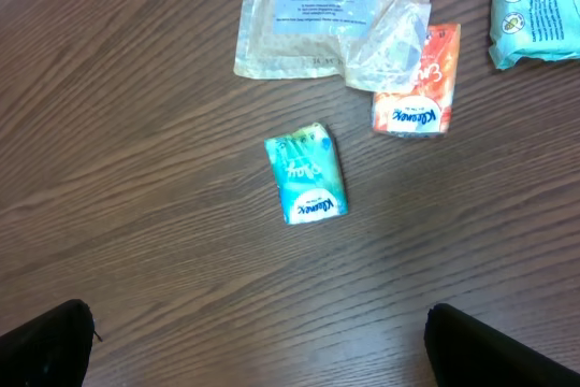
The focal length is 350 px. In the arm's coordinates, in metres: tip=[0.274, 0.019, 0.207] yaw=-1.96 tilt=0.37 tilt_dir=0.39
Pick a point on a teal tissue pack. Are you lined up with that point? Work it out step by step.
Teal tissue pack: pixel (303, 159)
Going straight down, the gripper lands at: (326, 199)
Offset right in the picture: about -0.018 m
Offset up in the picture: about 0.030 m
Picture right, in the arm's axes = (cos(yaw), sin(yaw)) = (cos(-1.96), sin(-1.96)) = (-0.379, -0.925)
Picture up, in the arm's axes = (-sin(yaw), cos(yaw)) = (0.925, -0.379)
Move = offset right * picture right + offset up * picture up = -0.018 * (-0.379, -0.925) + 0.030 * (0.925, -0.379) = (0.035, 0.005) m
New position = tip + move = (0.274, 0.019) + (0.035, 0.005) = (0.309, 0.024) m
Distance to move = sqrt(0.035^2 + 0.005^2) = 0.035 m
Lined up (within 0.02 m)? 0.035 >= 0.02, so no
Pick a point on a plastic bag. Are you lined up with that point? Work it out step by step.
Plastic bag: pixel (305, 38)
Going straight down, the gripper lands at: (326, 199)
Offset right in the picture: about -0.021 m
Offset up in the picture: about 0.121 m
Picture right, in the arm's axes = (cos(yaw), sin(yaw)) = (cos(-1.96), sin(-1.96)) = (-0.379, -0.925)
Picture up, in the arm's axes = (-sin(yaw), cos(yaw)) = (0.925, -0.379)
Move = offset right * picture right + offset up * picture up = -0.021 * (-0.379, -0.925) + 0.121 * (0.925, -0.379) = (0.120, -0.026) m
New position = tip + move = (0.274, 0.019) + (0.120, -0.026) = (0.394, -0.007) m
Distance to move = sqrt(0.120^2 + (-0.026)^2) = 0.123 m
Lined up (within 0.02 m)? 0.123 >= 0.02, so no
